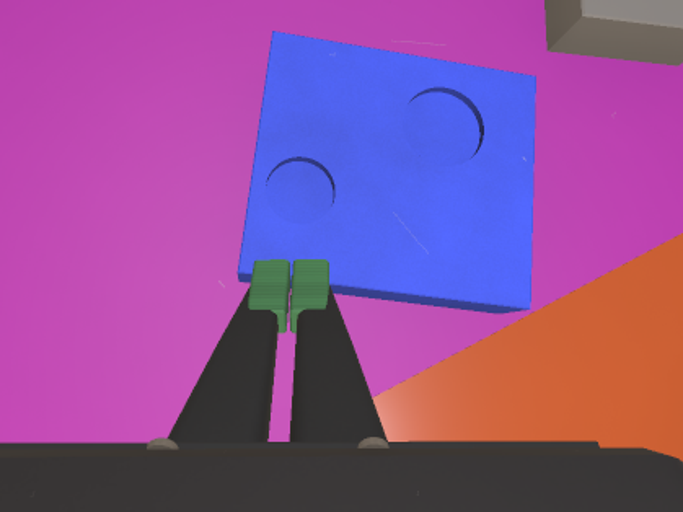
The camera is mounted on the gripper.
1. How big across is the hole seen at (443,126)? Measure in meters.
0.031 m
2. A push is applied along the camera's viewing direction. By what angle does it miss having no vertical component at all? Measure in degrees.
77 degrees
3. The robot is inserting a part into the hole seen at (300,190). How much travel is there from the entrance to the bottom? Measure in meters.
0.005 m
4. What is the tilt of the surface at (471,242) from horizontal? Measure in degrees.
0 degrees
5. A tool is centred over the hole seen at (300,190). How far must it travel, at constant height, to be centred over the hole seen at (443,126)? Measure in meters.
0.058 m
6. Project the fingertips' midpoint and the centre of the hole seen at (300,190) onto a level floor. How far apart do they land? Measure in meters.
0.033 m
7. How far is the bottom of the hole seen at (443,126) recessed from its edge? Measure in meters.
0.004 m
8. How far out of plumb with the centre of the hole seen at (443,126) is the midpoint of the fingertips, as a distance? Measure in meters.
0.082 m
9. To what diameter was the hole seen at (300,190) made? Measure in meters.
0.024 m
